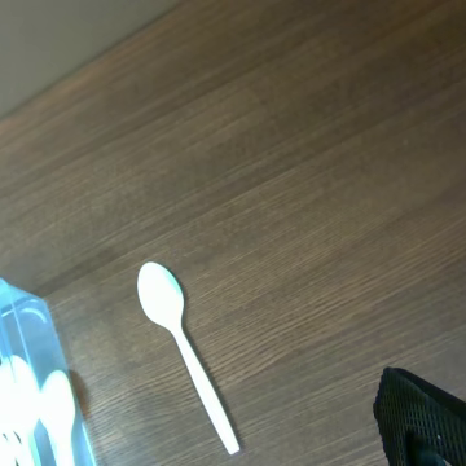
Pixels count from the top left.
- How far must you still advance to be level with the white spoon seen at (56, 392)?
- 0.195 meters
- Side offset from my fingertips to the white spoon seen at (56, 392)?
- left by 0.100 meters
